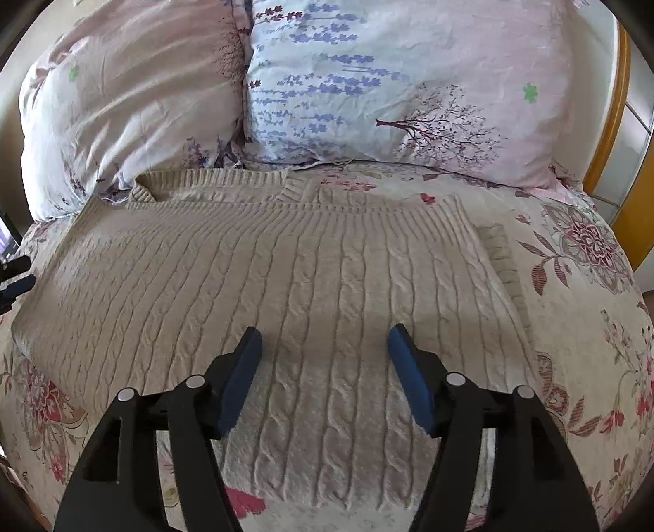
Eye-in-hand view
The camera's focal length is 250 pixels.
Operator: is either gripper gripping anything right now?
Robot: doesn't look like it, jaws look empty
Operator: depth from camera for the sweater at x=285, y=266
Answer in a sentence.
Robot: It's about 0.150 metres away.
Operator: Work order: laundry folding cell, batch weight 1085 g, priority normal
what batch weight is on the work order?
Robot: 1085 g
Operator: Is the point at x=226, y=277 set back farther from the camera than the point at x=398, y=94? Return a boolean.
Robot: false
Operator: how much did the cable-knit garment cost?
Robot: can't tell from the photo
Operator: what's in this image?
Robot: Two black grippers with blue-grey tips reach over a beige cable-knit garment laid on a floral bedspread, with two patterned pillows behind it.
Operator: Out of the point at x=183, y=288 and the point at x=258, y=385, which is closer in? Answer in a sentence.
Robot: The nearer one is the point at x=258, y=385.
